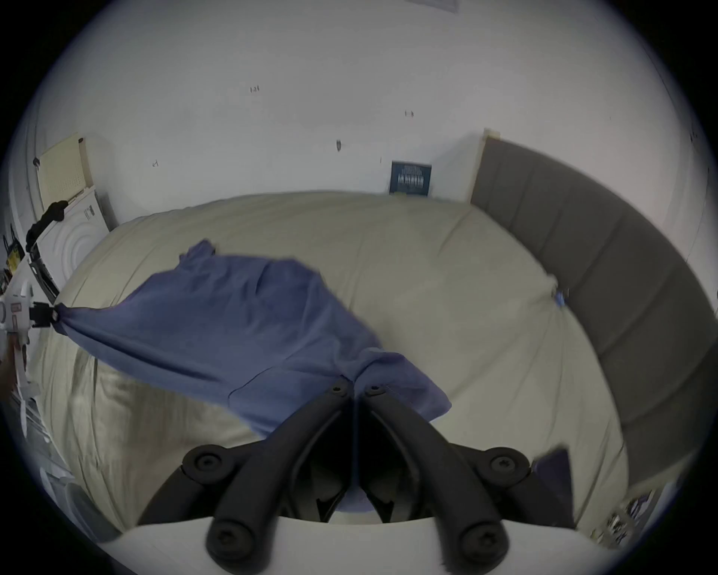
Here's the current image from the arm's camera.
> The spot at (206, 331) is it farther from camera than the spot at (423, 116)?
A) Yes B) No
B)
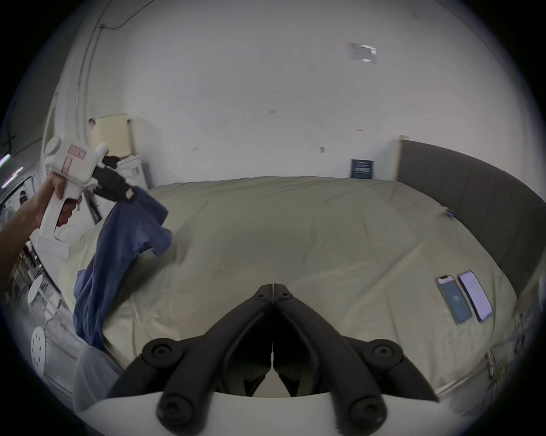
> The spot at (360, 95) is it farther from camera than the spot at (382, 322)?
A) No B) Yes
B)
